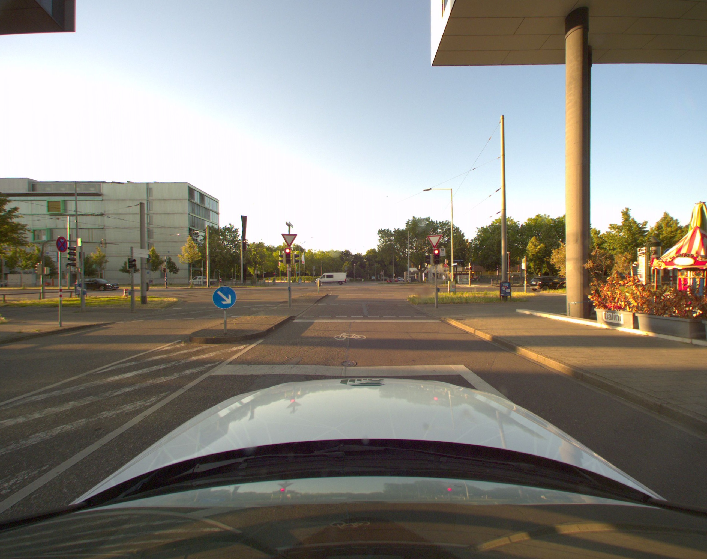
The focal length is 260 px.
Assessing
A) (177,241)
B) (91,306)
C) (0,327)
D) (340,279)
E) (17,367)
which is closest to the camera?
(17,367)

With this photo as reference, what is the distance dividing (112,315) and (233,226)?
6579 centimetres

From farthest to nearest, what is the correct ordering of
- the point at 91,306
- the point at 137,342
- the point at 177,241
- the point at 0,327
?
the point at 177,241, the point at 91,306, the point at 0,327, the point at 137,342

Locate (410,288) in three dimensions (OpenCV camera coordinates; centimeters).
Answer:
(643, 133, 3260)

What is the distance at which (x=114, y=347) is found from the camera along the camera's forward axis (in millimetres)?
6475

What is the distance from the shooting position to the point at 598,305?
7.62m

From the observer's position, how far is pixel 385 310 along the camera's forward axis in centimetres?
1355

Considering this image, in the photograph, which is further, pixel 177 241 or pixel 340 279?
pixel 177 241

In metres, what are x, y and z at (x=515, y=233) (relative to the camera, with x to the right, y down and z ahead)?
(37.29, -10.47, 62.84)

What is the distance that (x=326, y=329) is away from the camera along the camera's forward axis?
27.5 ft

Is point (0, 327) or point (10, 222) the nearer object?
point (0, 327)

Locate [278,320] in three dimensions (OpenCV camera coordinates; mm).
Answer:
(-2796, 1458, 9217)

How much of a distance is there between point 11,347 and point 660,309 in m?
15.9

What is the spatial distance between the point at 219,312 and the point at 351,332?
8.90m

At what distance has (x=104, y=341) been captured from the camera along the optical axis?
7.19 metres

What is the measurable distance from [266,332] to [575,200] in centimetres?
1119

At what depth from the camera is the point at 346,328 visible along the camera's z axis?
856 centimetres

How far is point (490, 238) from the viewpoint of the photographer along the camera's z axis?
202 feet

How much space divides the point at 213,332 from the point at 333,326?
353 centimetres

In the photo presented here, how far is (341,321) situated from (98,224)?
89.9 meters

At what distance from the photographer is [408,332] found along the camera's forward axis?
25.4ft

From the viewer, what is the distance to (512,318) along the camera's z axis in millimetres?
9302

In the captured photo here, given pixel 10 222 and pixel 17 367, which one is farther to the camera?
pixel 10 222
